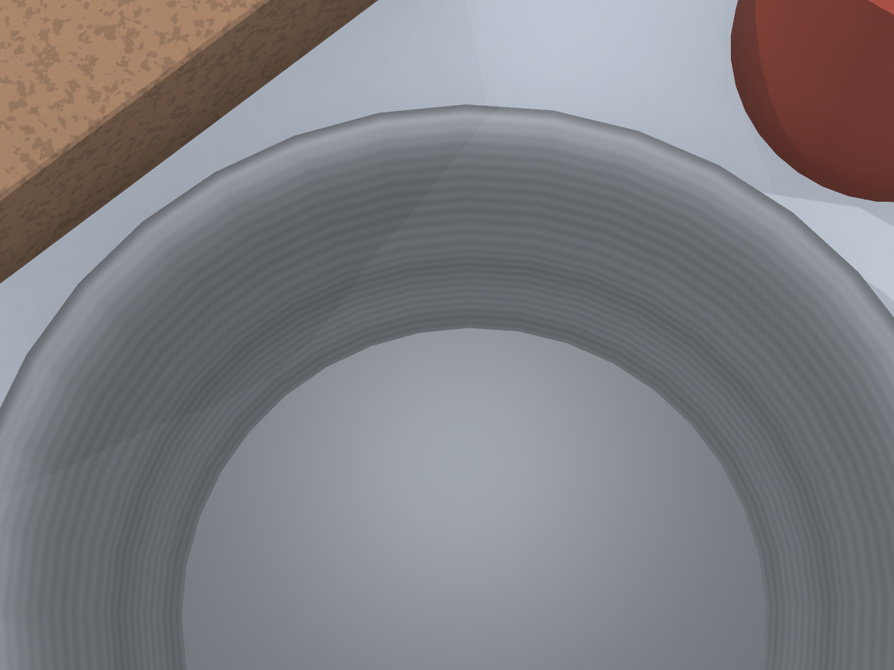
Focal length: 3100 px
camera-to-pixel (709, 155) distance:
633 millimetres
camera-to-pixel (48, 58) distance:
590 millimetres
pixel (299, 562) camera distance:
609 millimetres
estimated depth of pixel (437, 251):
618 millimetres
